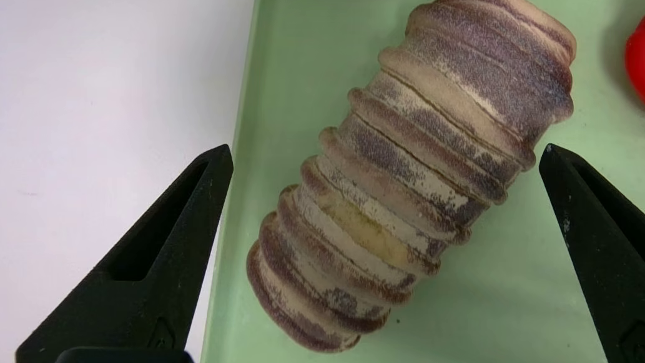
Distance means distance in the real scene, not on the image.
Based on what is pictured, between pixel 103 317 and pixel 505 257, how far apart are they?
0.485 feet

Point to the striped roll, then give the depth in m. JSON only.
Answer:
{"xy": [409, 166], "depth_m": 0.135}

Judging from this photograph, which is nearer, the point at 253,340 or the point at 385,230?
the point at 385,230

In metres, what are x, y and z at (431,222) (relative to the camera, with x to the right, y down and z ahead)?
(0.037, 0.014, 0.134)

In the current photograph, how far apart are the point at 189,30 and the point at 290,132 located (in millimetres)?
82

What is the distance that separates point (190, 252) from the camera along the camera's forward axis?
91mm

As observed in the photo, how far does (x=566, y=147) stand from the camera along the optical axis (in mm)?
155

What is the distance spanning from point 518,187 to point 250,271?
0.116 m

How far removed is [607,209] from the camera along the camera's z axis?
0.286 ft

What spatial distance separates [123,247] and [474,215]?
0.110 meters

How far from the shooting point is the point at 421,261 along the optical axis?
142 mm

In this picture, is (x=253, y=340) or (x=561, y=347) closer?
(x=561, y=347)

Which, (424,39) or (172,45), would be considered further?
(172,45)

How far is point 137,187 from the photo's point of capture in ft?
0.767

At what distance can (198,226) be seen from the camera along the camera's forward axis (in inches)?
3.79

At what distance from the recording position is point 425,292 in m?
0.177

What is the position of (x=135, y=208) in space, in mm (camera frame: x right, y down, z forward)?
(-105, 15, 235)

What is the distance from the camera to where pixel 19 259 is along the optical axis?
269 millimetres
